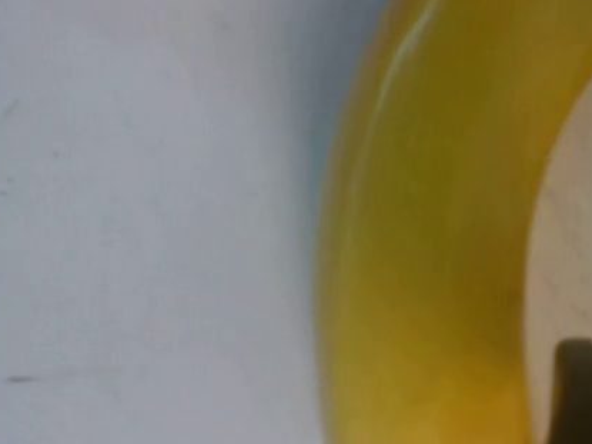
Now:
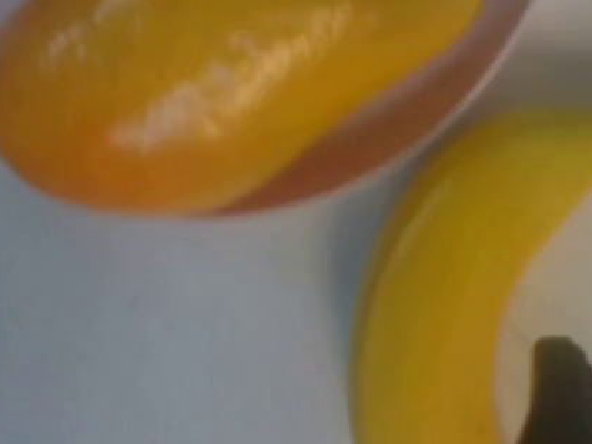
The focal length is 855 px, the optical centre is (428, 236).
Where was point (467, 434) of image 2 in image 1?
[503, 281]
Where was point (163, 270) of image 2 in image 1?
[73, 29]
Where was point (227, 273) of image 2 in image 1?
[167, 41]
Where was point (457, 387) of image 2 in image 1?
[501, 206]
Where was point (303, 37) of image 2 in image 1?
out of view
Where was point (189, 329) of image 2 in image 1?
[101, 120]
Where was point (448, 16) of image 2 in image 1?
out of view
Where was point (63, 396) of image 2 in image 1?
out of view
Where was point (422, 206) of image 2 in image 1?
out of view
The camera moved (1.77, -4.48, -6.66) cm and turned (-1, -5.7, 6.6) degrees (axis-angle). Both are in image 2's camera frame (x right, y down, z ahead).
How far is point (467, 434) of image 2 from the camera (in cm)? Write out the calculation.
In image 1: (503, 281)
Lens distortion: small
With the camera's turn undone = (503, 281) rotated by (1, 5.7, -6.6) degrees = (593, 253)
Shift in y = 253 - 434 = -181 px
Pixels from centre = 253 - 236 = 17 px
Depth = (focal length * move down - pixels from centre * move ahead) / shift = (855 * (-4.48) - 17 * (-6.66)) / (-181) = (-3830.4 - (-113.22)) / (-181) = -3717.18 / (-181) = 20.5 cm
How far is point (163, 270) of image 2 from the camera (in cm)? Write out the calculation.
In image 1: (73, 29)
Lens distortion: small
With the camera's turn undone = (73, 29) rotated by (1, 5.7, -6.6) degrees = (147, 57)
Shift in y = 57 - 270 = -213 px
Pixels from centre = 57 - 236 = -179 px
Depth = (focal length * move down - pixels from centre * move ahead) / shift = (855 * (-4.48) - (-179) * (-6.66)) / (-213) = (-3830.4 - 1192.14) / (-213) = -5022.54 / (-213) = 23.6 cm
